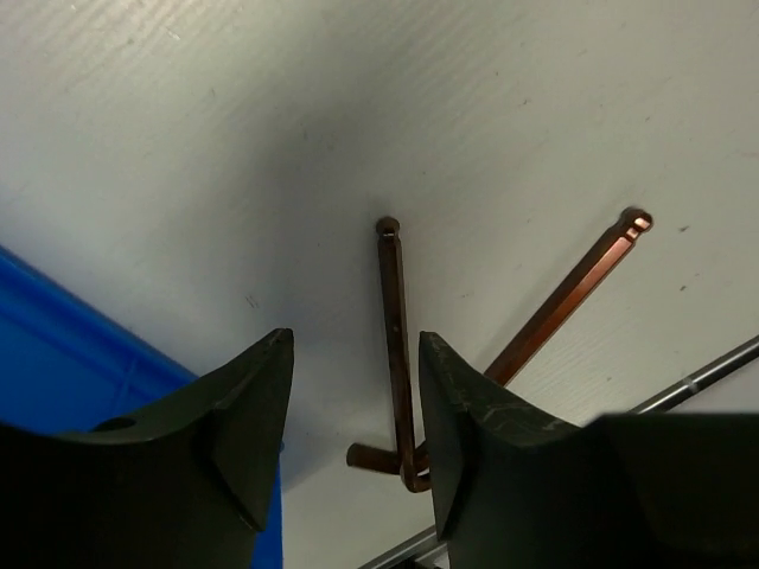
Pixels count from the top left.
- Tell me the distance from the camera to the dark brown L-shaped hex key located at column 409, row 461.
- I'd say 23.6 cm.
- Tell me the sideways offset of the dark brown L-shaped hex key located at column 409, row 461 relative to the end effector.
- Roughly 2.5 cm right for the dark brown L-shaped hex key located at column 409, row 461.
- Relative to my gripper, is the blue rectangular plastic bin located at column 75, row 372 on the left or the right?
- Left, I think.
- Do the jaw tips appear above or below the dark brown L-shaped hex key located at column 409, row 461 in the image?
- The jaw tips appear above the dark brown L-shaped hex key located at column 409, row 461 in the image.
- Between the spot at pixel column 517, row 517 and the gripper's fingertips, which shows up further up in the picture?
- The gripper's fingertips are further up in the picture.
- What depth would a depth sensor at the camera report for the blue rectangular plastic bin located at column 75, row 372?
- Around 15.1 cm.
